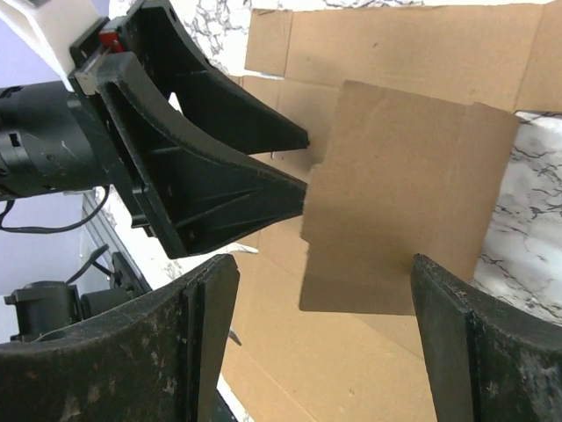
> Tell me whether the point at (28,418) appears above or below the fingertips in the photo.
below
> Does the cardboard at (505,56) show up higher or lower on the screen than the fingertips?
higher
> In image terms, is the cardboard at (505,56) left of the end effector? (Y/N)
N
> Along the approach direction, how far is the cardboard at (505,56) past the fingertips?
about 3.6in
